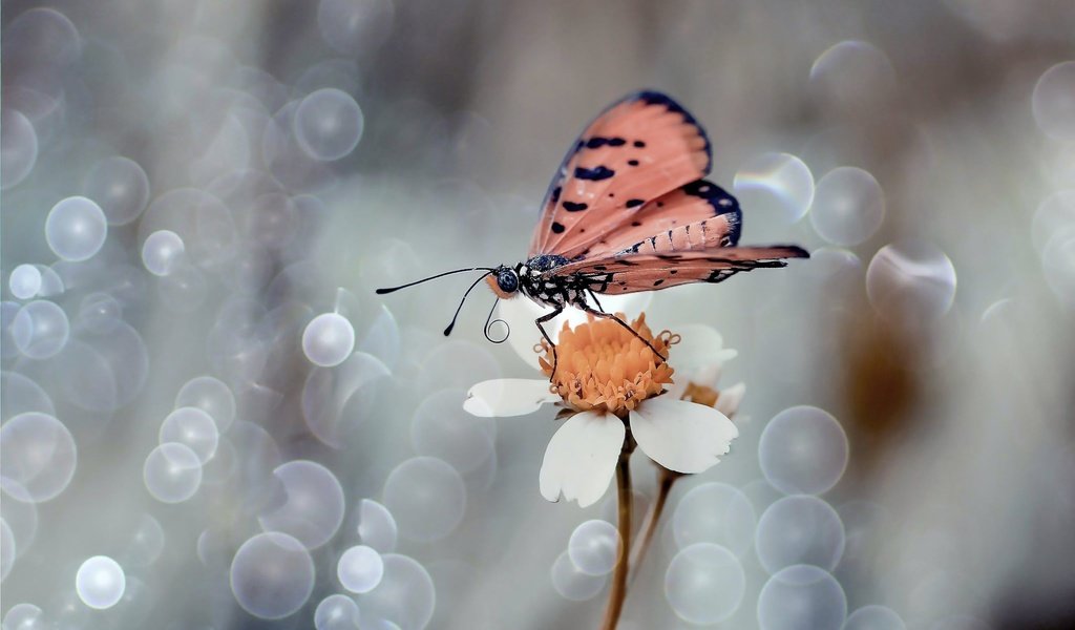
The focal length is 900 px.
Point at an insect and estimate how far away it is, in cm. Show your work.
Location: (629, 217)
Opposite edges: (377, 291), (710, 166)
Size in pixels = √((710 - 377)² + (291 - 166)²) = 356 px
True size ≈ 3.8 cm
Distance = focal length · true size / size in pixels = 900 · 3.8 / 356 = 9.6 cm
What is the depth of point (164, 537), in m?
0.144
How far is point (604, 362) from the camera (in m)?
0.086
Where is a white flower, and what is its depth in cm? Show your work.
Location: (623, 401)
Opposite edges: (463, 407), (745, 389)
Size in pixels = √((745 - 463)² + (407 - 389)²) = 283 px
True size ≈ 2.7 cm
Distance = focal length · true size / size in pixels = 900 · 2.7 / 283 = 8.6 cm
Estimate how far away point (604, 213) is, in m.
0.099
